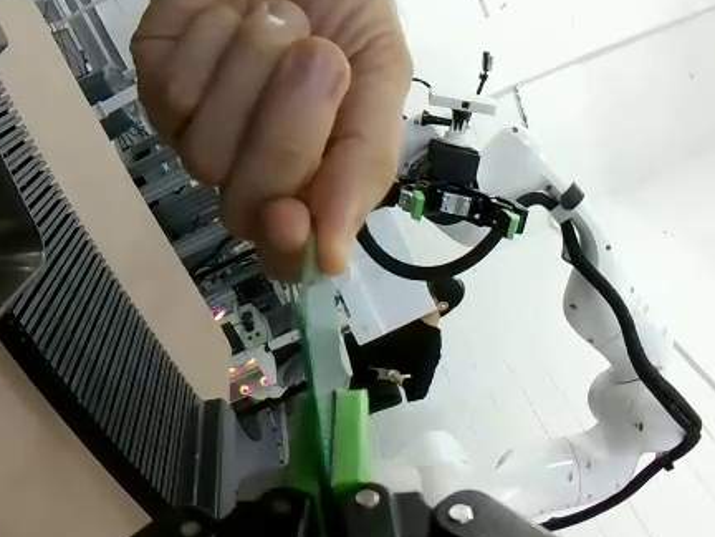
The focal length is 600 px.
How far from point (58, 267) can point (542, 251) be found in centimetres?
470.5

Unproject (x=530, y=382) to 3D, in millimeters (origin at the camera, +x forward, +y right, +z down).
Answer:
(3865, 1163, 756)

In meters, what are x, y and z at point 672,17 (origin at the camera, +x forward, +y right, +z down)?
(4.110, 2.584, -2.005)

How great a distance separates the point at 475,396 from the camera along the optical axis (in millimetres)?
3966

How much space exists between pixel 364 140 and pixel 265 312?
2554mm

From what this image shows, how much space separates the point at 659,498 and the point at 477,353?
1.775 metres

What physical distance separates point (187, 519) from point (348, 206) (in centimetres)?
10.5

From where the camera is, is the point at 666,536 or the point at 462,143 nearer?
the point at 462,143

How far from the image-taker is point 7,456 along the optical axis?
0.323 m

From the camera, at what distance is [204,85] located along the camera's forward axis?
16.6 cm

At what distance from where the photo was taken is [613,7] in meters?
4.050

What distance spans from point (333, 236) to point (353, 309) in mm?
2431

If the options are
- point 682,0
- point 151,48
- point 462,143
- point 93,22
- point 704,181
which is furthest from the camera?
point 704,181

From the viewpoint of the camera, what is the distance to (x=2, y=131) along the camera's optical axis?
42.8 cm

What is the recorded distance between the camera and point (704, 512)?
2.562 metres

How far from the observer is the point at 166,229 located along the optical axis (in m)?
2.442

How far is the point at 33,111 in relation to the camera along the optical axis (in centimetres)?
53.2

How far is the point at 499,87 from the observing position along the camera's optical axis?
4.306 metres

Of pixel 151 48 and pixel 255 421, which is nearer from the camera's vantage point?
pixel 151 48

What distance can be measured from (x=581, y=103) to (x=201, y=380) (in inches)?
176.22

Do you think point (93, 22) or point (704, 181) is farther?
point (704, 181)

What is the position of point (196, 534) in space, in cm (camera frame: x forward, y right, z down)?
(9.9, -2.9, 4.8)

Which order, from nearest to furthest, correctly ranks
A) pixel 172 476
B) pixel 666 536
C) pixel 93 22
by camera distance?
pixel 172 476
pixel 666 536
pixel 93 22
